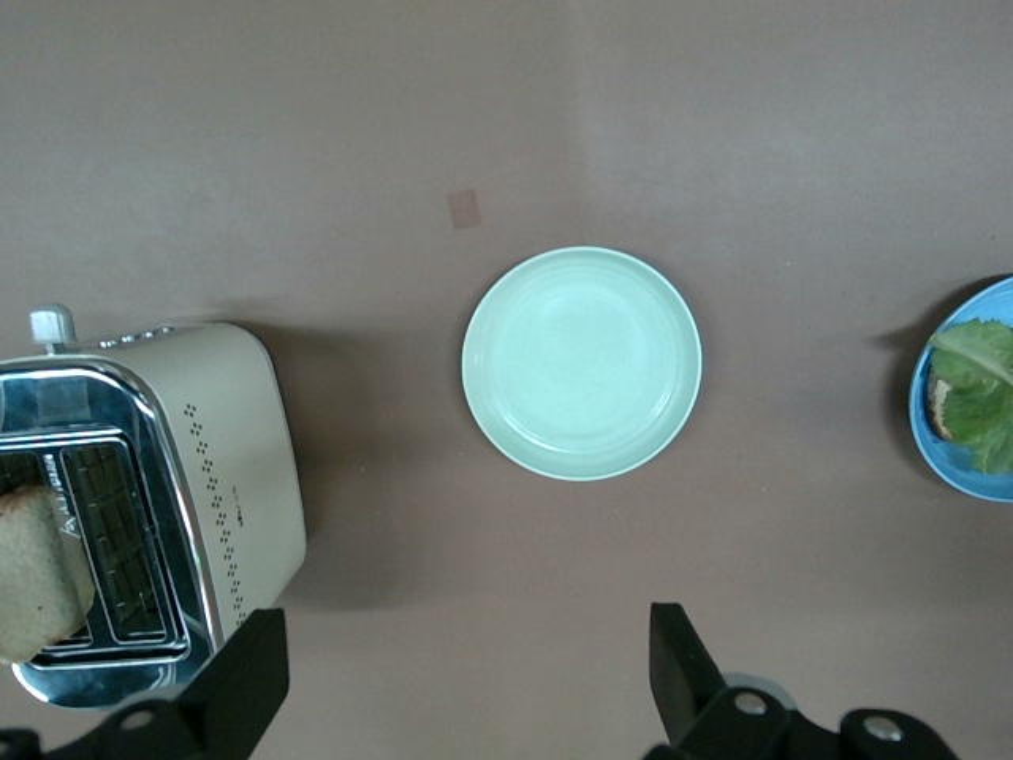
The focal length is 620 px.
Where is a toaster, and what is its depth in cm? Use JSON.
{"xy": [152, 428], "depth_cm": 37.3}
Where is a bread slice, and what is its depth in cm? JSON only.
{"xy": [48, 589], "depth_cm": 39.6}
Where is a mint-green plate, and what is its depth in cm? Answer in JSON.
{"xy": [581, 363], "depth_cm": 52.6}
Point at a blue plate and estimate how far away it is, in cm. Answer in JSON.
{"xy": [947, 458], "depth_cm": 52.9}
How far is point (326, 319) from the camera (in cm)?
53.5
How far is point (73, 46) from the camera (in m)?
0.489
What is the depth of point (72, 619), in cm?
40.8
